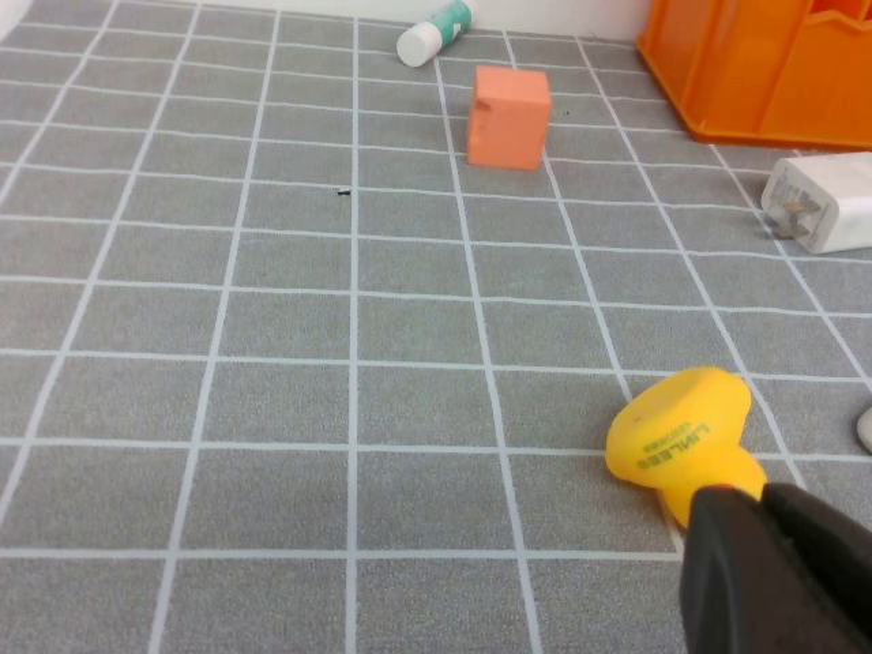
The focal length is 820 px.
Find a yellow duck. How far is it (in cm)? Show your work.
Location: (673, 439)
Endpoints: (617, 475), (743, 425)
Apparent span = sqrt((743 - 617)**2 + (475 - 425)**2) = 136 px
Physical span ~ 4.0 cm
Distance = focal length * physical span / apparent span = 820 * 4.0 / 136 = 24.1 cm
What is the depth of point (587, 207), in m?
0.40
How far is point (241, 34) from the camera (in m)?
0.51
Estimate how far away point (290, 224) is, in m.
0.36
